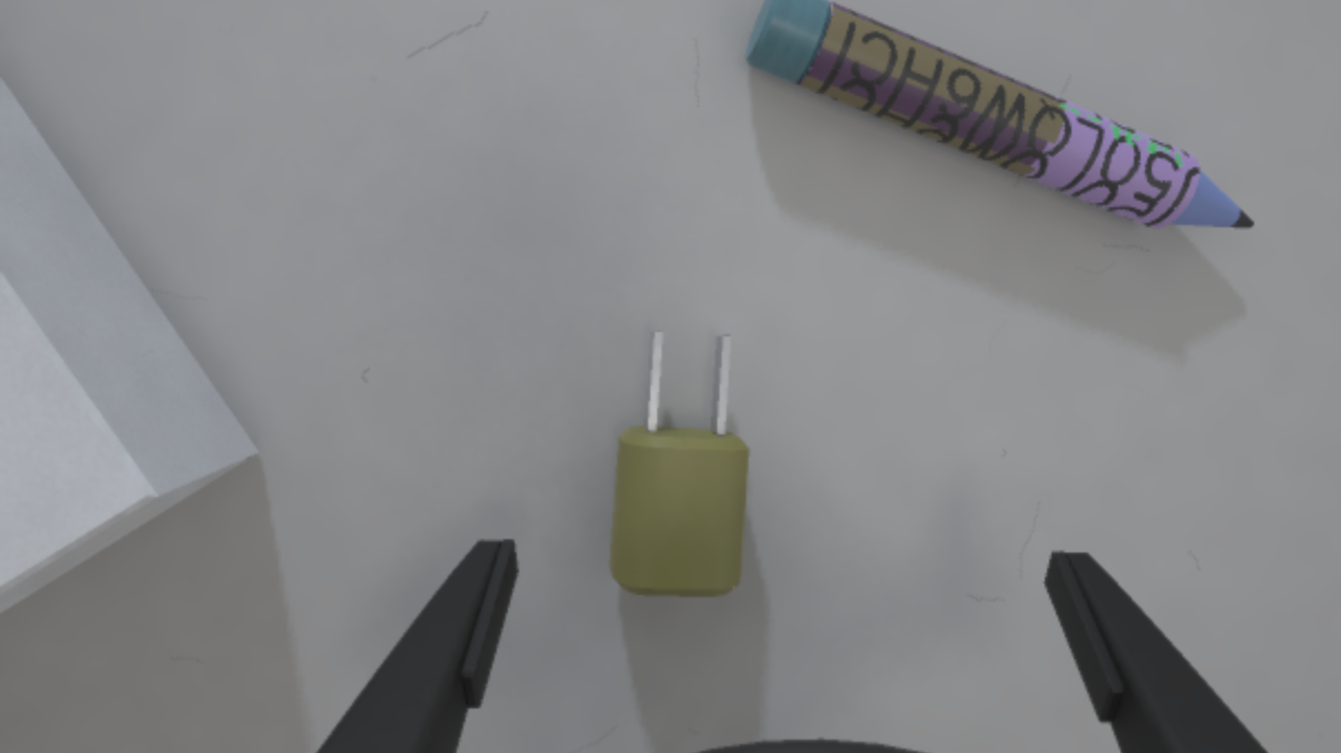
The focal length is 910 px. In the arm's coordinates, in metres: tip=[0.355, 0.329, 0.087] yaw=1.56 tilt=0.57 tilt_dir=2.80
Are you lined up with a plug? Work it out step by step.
Plug: at (680, 497)
Spot straight below the gripper: (736, 518)
Error right in the image ≈ -0.014 m
Error up in the image ≈ 0.009 m
Image right, in the arm's axes = (cos(yaw), sin(yaw)) = (cos(1.56), sin(1.56)) = (0.011, 1.000)
Image up, in the arm's axes = (-sin(yaw), cos(yaw)) = (-1.000, 0.011)
Move = error right × image right + error up × image up = -0.014 × (0.011, 1.000) + 0.009 × (-1.000, 0.011) = (-0.009, -0.014) m
Target = tip + move = (0.355, 0.329) + (-0.009, -0.014) = (0.346, 0.315) m
Length of the move = √((-0.009)² + (-0.014)²) = 0.017 m
Lined up (within 0.02 m)? 0.017 < 0.02, so yes
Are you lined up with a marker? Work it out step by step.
Marker: at (981, 112)
Spot straight below the gripper: (736, 518)
Error right in the image ≈ 0.044 m
Error up in the image ≈ 0.080 m
Image right, in the arm's axes = (cos(yaw), sin(yaw)) = (cos(1.56), sin(1.56)) = (0.011, 1.000)
Image up, in the arm's axes = (-sin(yaw), cos(yaw)) = (-1.000, 0.011)
Move = error right × image right + error up × image up = 0.044 × (0.011, 1.000) + 0.080 × (-1.000, 0.011) = (-0.080, 0.045) m
Target = tip + move = (0.355, 0.329) + (-0.080, 0.045) = (0.275, 0.374) m
Length of the move = √((-0.080)² + 0.045²) = 0.092 m
Lined up (within 0.02 m)? 0.092 ≥ 0.02, so no
